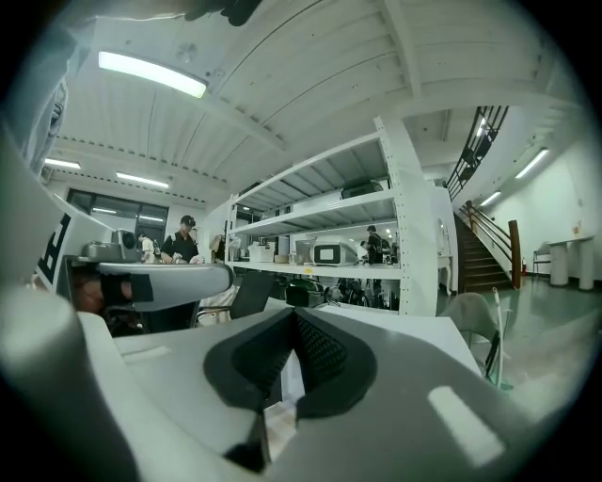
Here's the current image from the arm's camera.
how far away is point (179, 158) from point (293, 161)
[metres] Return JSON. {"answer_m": 2.304}
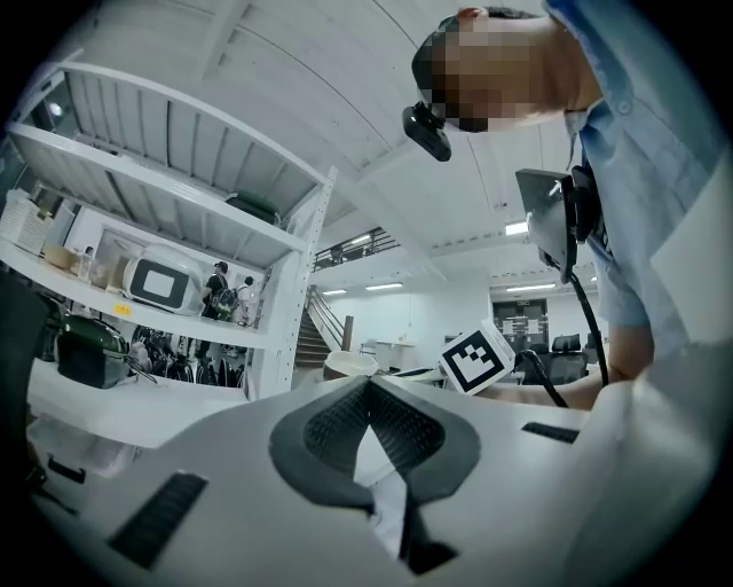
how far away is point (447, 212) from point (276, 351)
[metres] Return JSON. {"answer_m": 2.623}
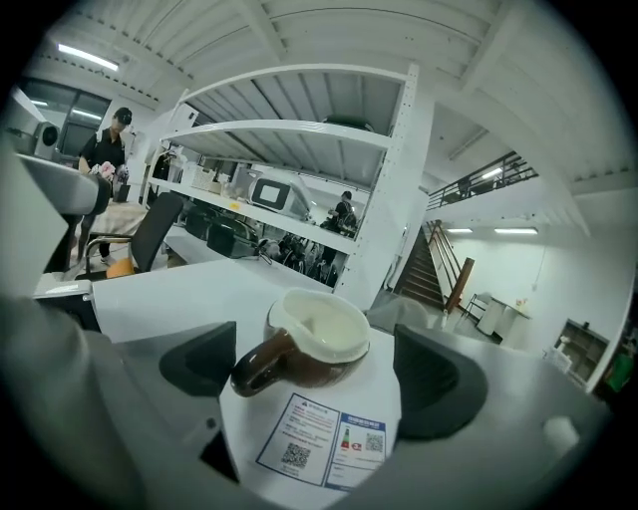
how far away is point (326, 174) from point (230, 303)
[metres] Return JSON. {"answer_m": 1.138}
